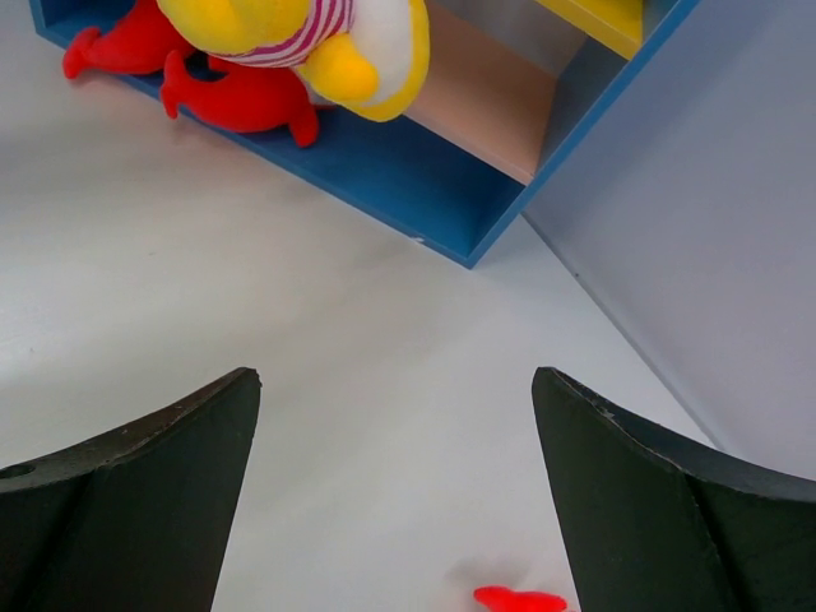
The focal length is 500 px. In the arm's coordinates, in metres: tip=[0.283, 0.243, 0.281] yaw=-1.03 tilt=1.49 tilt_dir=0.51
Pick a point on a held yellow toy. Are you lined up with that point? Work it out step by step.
Held yellow toy: at (338, 38)
Spot straight below the gripper: (254, 537)
Offset right in the picture ≈ -0.031 m, ignoring height (the point only appears right of the landing spot because of the viewpoint)
Offset up in the picture ≈ 0.199 m
Picture right, in the arm's axes = (cos(yaw), sin(yaw)) = (cos(-1.03), sin(-1.03)) = (0.515, -0.857)
Picture up, in the arm's axes = (-sin(yaw), cos(yaw)) = (0.857, 0.515)
Move = offset right × picture right + offset up × picture up = -0.031 × (0.515, -0.857) + 0.199 × (0.857, 0.515) = (0.155, 0.129) m
Goal = tip + move = (0.283, 0.243) + (0.155, 0.129) = (0.438, 0.372) m
Length of the move = √(0.155² + 0.129²) = 0.202 m
Lined up (within 0.02 m)? 0.202 ≥ 0.02, so no
